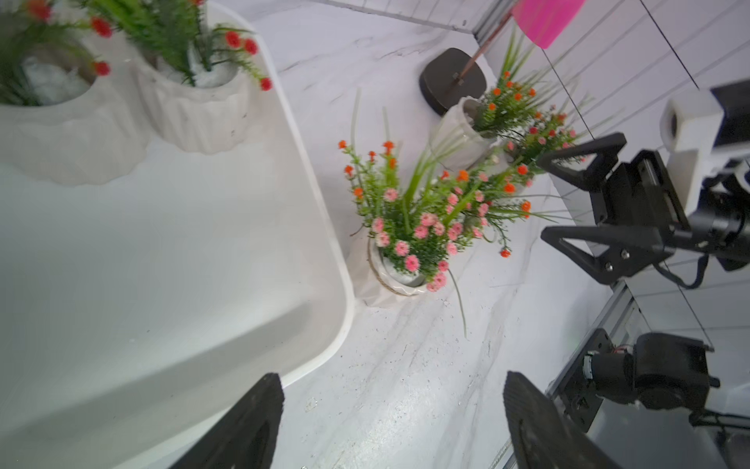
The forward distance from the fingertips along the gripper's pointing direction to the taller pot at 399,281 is 148 millimeters.
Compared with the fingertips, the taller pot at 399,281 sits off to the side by 11 millimeters to the right.
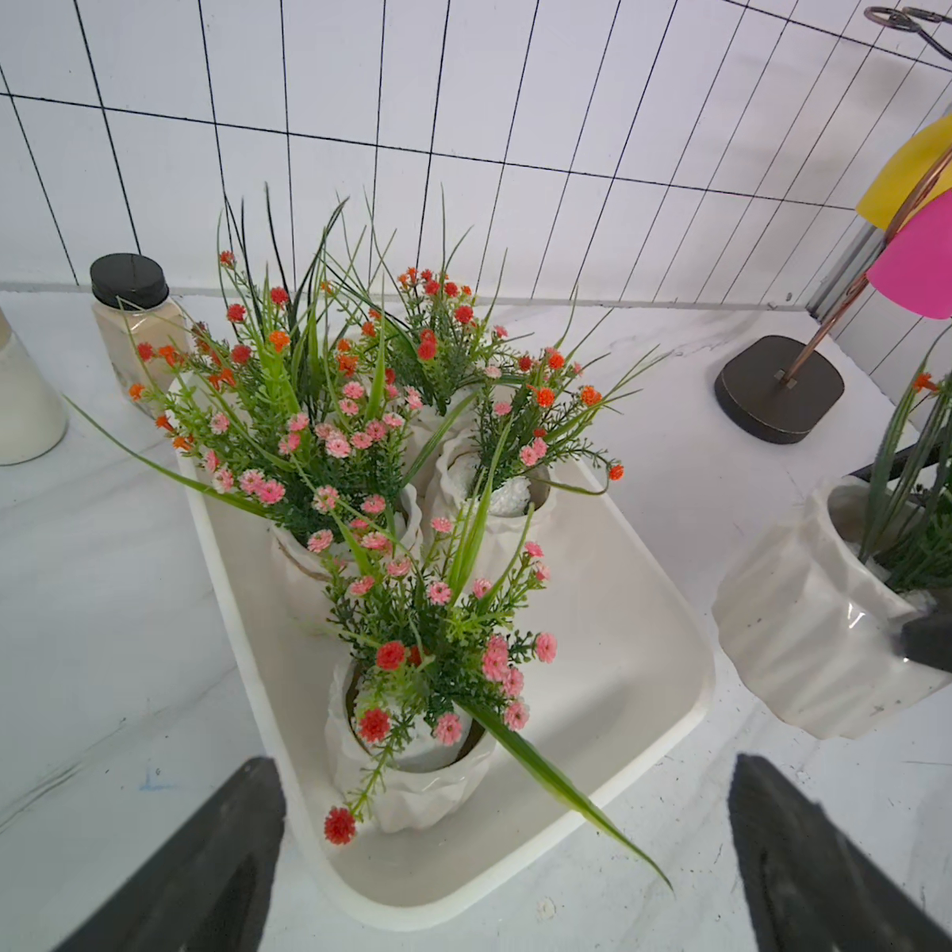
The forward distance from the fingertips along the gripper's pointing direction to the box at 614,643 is 236 millimeters.
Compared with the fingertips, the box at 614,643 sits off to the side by 87 millimeters to the right.
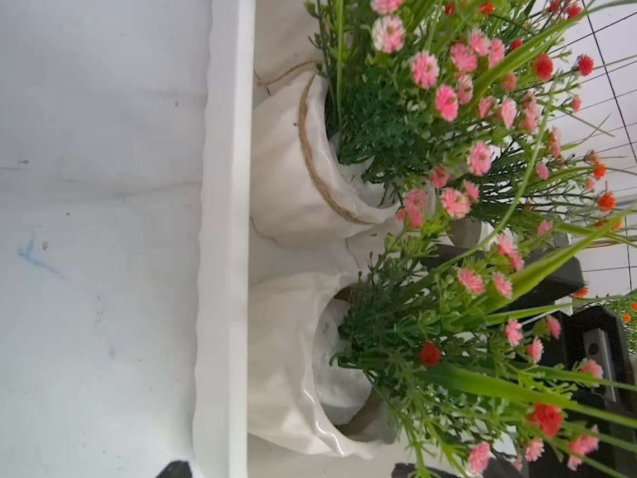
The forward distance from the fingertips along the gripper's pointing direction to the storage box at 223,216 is 84 millimeters.
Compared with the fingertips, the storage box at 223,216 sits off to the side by 44 millimeters to the left.
